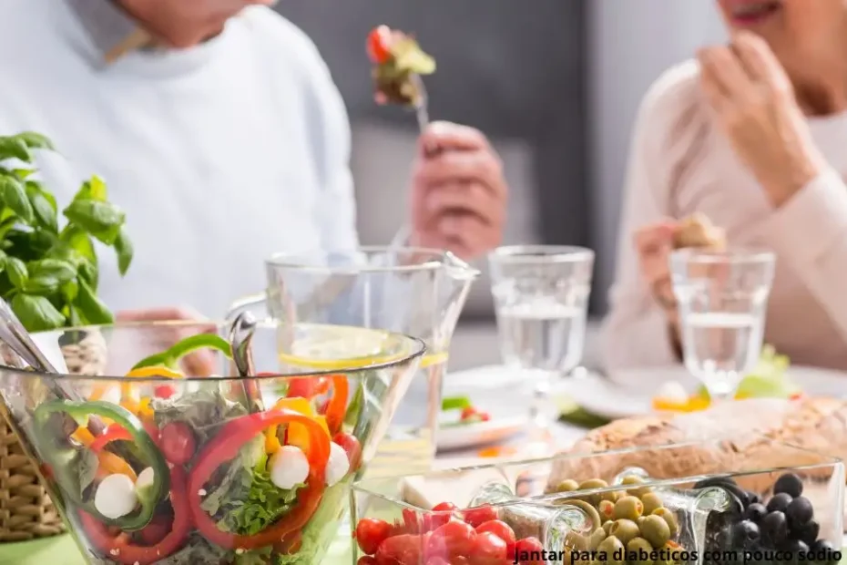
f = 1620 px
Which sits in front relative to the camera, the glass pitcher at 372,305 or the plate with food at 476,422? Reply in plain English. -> Depth-wise, of the glass pitcher at 372,305 and the plate with food at 476,422, the nearer is the glass pitcher.
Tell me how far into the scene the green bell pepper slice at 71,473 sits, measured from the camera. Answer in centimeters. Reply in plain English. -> The camera is separated from the green bell pepper slice at 71,473 by 98.3 centimeters.
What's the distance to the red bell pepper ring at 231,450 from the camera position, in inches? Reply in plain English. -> The depth of the red bell pepper ring at 231,450 is 37.3 inches.
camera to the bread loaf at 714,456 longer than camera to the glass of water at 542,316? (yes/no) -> no
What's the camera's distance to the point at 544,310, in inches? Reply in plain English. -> The z-distance from the camera to the point at 544,310 is 56.3 inches.
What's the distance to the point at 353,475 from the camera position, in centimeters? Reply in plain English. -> From the lens, the point at 353,475 is about 102.0 centimeters away.
